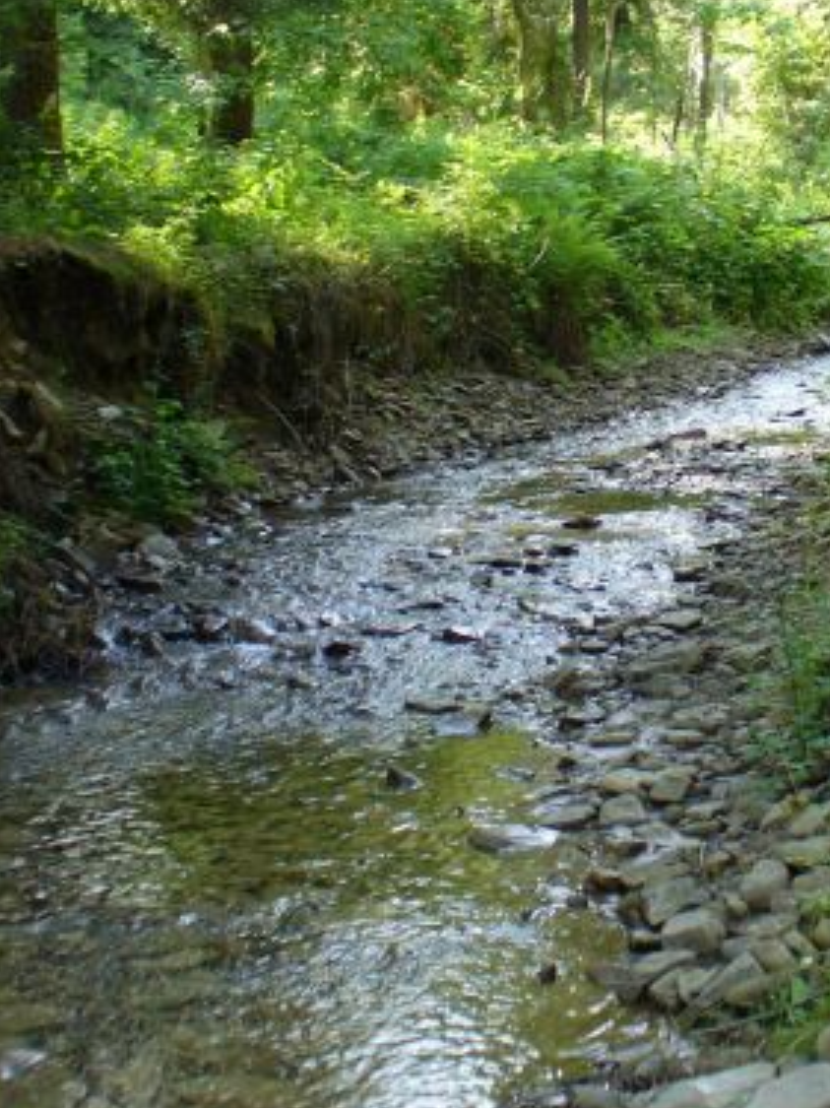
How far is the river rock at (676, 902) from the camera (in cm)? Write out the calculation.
Opposite edges: (642, 918), (701, 887)
Physical size ≈ 20.9 cm
Size in pixels = √((701 − 642)² + (918 − 887)²) = 67 px
Focal length ≈ 1330 px
Distance from the camera = focal length × physical size ÷ size in pixels = 1330 × 20.9 ÷ 67 = 414.9 cm
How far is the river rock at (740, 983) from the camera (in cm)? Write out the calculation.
Opposite edges: (704, 1006), (755, 957)
Physical size ≈ 19.3 cm
Size in pixels = √((755 − 704)² + (1006 − 957)²) = 71 px
Distance from the camera = focal length × physical size ÷ size in pixels = 1330 × 19.3 ÷ 71 = 361.5 cm
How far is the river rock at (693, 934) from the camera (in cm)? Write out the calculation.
Opposite edges: (659, 933), (727, 933)
Physical size ≈ 20.1 cm
Size in pixels = 727 − 659 = 68 px
Distance from the camera = focal length × physical size ÷ size in pixels = 1330 × 20.1 ÷ 68 = 393.1 cm
